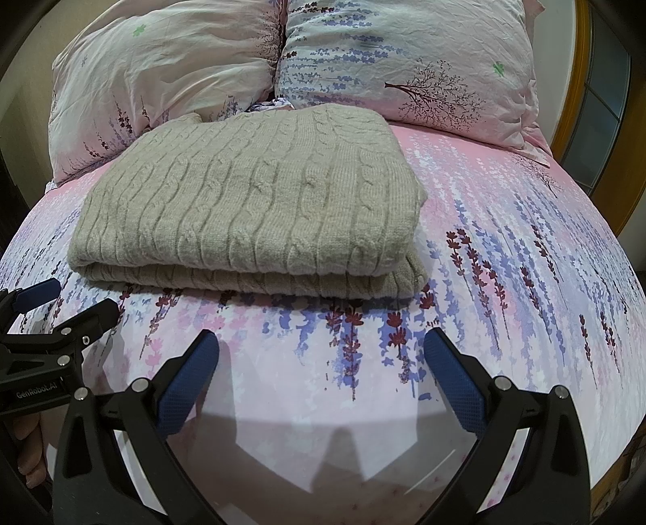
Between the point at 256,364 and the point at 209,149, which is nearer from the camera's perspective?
the point at 256,364

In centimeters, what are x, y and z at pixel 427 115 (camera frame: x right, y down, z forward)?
(14.1, -19.9, 26.6)

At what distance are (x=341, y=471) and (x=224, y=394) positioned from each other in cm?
6.1

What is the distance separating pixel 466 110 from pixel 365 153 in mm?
244

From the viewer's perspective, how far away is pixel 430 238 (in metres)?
0.15

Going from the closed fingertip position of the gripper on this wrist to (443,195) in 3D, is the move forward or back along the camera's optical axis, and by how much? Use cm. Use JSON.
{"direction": "forward", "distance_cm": 5.8}

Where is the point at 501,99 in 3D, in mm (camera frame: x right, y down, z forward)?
(250, -230, 218)

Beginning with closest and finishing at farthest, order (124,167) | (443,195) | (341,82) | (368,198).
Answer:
(368,198) < (124,167) < (443,195) < (341,82)

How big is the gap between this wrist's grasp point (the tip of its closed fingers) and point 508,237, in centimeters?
16.2

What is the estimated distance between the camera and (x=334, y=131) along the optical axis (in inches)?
6.35

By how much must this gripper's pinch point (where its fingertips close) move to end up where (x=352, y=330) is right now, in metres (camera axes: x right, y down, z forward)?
(0.013, -0.005, -0.013)

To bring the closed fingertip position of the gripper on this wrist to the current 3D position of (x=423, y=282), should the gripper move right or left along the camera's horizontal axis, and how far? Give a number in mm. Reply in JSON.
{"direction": "right", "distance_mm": 49}

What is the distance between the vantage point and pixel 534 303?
0.12m

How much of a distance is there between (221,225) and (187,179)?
4.6cm

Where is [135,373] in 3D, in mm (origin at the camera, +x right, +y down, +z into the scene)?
(-99, 58, 95)

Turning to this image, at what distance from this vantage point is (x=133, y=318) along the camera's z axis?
0.12 meters

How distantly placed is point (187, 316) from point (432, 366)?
126 millimetres

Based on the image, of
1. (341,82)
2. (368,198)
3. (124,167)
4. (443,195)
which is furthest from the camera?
(341,82)

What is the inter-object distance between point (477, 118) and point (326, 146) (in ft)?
0.88

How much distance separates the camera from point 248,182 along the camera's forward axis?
0.12m

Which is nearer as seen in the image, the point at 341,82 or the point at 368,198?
the point at 368,198

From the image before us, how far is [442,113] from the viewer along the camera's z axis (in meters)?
0.26

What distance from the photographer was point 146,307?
122 millimetres

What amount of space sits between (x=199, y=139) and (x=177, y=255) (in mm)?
102

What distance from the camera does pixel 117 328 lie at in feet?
0.36

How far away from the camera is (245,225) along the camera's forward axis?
102 mm

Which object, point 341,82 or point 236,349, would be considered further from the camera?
point 341,82
